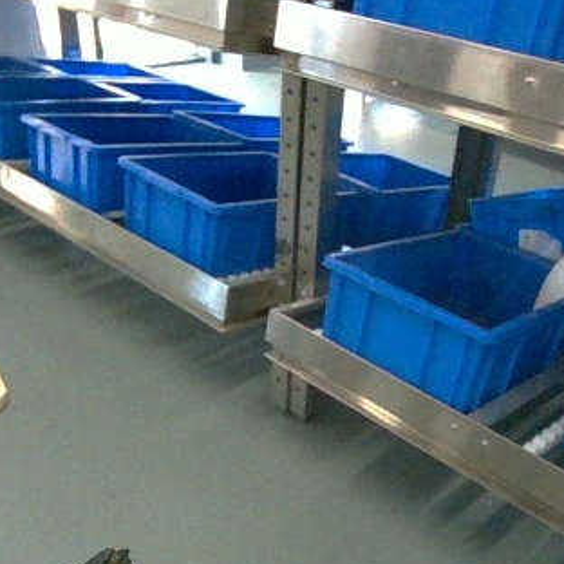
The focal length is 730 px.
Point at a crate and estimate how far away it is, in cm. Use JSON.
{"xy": [382, 313], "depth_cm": 124.1}
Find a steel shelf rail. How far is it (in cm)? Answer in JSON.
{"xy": [234, 302], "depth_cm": 149.5}
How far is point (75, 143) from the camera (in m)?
1.737
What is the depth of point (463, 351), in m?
1.153
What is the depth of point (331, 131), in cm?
132.5
